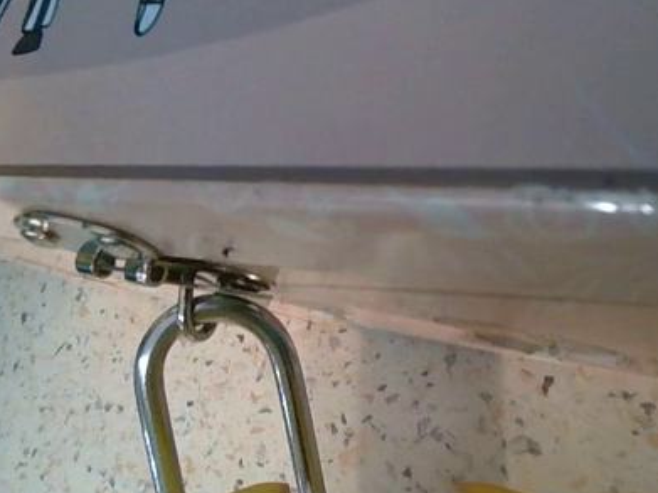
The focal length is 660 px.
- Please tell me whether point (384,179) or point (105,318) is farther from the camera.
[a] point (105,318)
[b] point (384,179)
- a
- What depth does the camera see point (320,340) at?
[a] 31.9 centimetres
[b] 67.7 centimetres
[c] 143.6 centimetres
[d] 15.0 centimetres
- d
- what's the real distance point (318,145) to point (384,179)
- 0.7 centimetres.
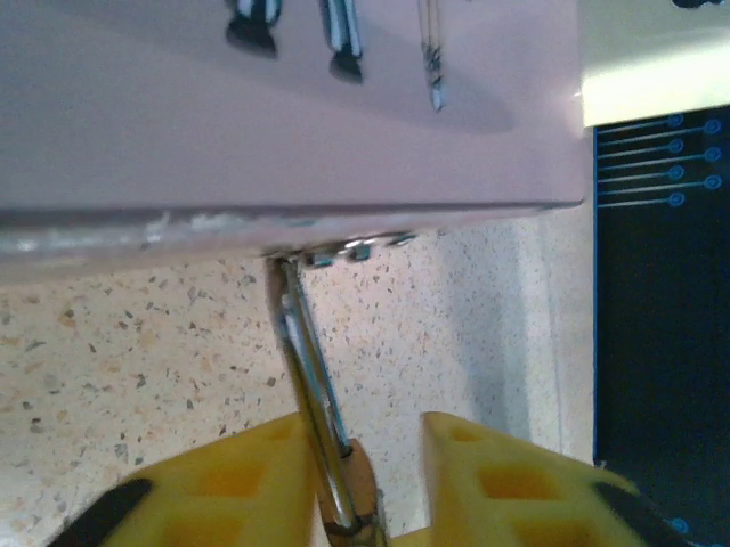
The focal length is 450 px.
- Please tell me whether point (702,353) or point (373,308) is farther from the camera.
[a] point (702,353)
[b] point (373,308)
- a
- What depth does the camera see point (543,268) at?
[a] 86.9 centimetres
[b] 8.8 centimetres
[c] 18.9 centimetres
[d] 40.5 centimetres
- d
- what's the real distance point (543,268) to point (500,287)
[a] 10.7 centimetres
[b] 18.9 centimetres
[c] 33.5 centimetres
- a
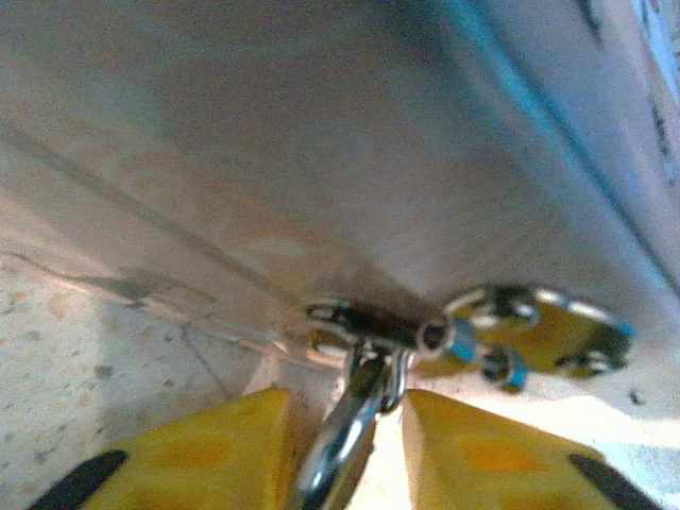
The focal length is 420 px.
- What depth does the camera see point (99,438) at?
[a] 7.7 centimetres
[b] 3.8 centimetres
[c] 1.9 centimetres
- a
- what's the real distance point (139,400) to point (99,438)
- 0.9 centimetres.
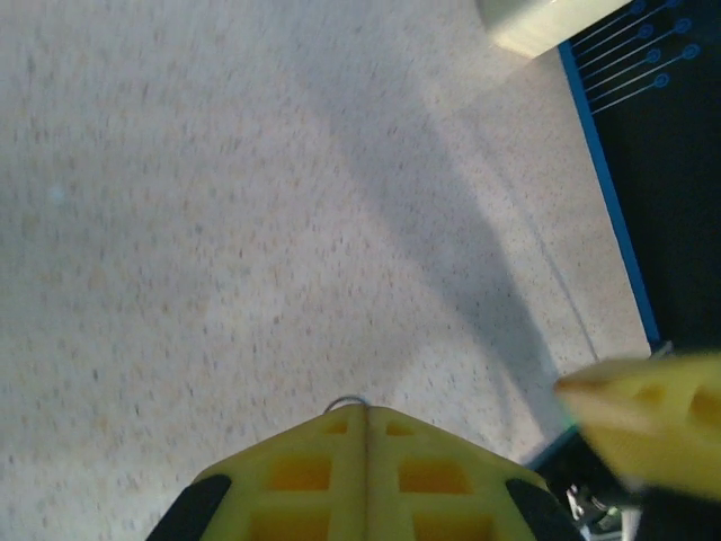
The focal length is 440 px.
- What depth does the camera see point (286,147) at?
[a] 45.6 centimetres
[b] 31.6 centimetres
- b
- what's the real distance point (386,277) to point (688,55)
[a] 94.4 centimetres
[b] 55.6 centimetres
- b
